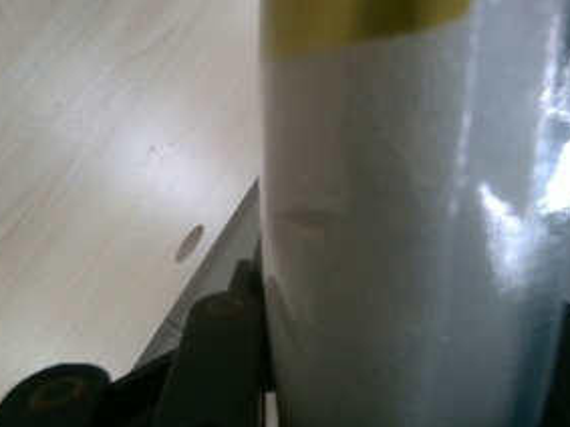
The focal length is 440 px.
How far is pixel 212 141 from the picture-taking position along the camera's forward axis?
41.8cm

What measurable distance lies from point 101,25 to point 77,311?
0.750 feet

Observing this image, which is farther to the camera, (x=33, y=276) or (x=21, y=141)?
(x=33, y=276)

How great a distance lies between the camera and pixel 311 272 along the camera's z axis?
0.06m

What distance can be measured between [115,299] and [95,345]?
0.173 feet

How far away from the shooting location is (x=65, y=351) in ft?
1.22

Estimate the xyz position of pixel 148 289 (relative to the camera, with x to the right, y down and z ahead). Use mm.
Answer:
(-143, 79, 472)

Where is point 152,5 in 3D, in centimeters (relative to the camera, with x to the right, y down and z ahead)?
(-7.2, -11.4, 24.2)

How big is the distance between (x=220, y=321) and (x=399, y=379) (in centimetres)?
3.1

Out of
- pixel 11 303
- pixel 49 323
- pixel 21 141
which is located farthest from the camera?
pixel 49 323

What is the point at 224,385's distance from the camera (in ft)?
0.20

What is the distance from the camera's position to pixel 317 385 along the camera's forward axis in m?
0.07

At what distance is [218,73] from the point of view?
0.36 meters

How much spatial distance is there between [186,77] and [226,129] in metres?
0.12

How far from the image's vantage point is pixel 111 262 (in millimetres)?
363

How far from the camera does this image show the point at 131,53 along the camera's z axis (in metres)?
0.25

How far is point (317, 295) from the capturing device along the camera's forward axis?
6.3 cm

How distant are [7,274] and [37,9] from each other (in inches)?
5.83

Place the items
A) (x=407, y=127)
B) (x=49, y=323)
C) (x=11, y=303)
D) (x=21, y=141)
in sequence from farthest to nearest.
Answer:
(x=49, y=323) > (x=11, y=303) > (x=21, y=141) > (x=407, y=127)

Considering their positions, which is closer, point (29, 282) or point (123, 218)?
point (29, 282)

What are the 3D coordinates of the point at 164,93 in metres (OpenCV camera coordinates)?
(-0.081, -0.081, 0.301)

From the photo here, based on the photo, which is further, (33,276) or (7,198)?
(33,276)

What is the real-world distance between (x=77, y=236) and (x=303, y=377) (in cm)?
27.1
